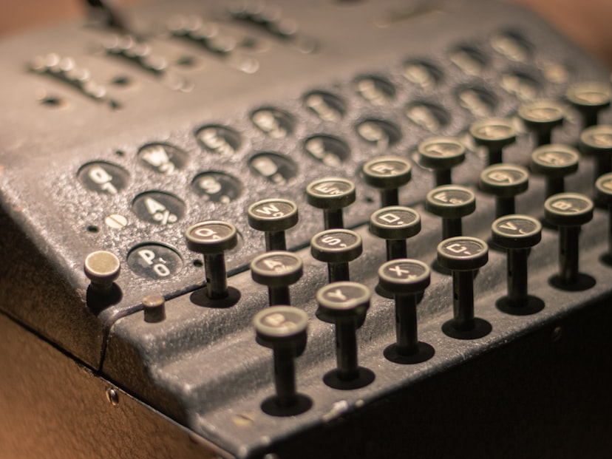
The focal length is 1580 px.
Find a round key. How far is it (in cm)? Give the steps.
Pixel: (284, 354)
Edges: (280, 305), (287, 415)
Size in the image = √((287 - 280)² + (415 - 305)²) = 110 px
Real size ≈ 2.7 cm
Distance = focal length · real size / size in the image = 1580 · 2.7 / 110 = 38.8 cm
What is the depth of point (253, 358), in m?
0.407
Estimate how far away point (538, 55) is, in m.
0.564
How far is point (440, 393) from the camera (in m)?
0.411
